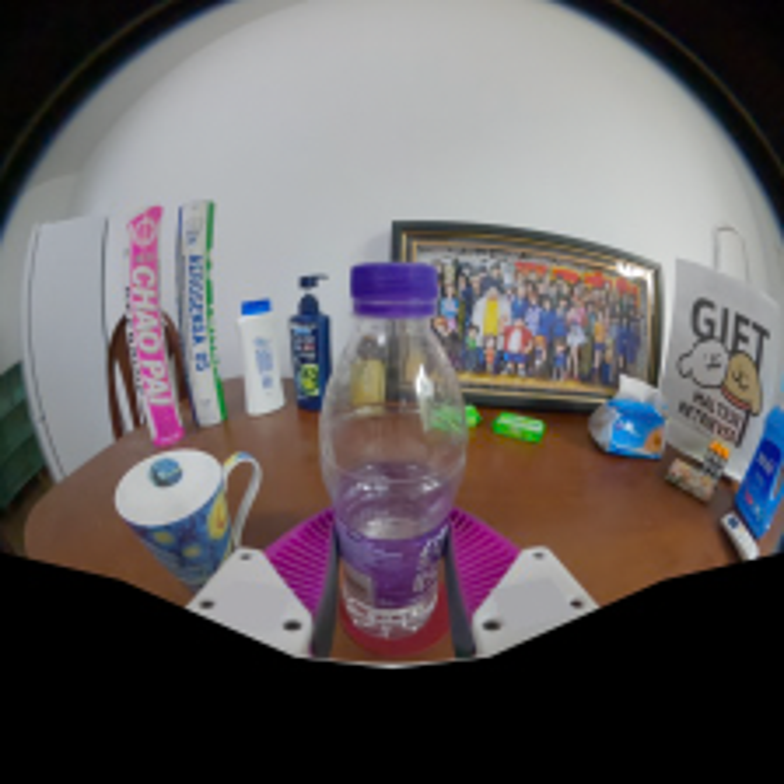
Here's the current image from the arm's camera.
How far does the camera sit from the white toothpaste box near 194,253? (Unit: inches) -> 14 inches
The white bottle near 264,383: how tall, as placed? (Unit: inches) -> 8 inches
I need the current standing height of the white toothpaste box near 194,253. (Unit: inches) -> 15 inches
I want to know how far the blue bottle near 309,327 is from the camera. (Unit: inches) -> 19 inches
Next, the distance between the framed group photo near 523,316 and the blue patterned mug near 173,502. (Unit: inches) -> 23 inches
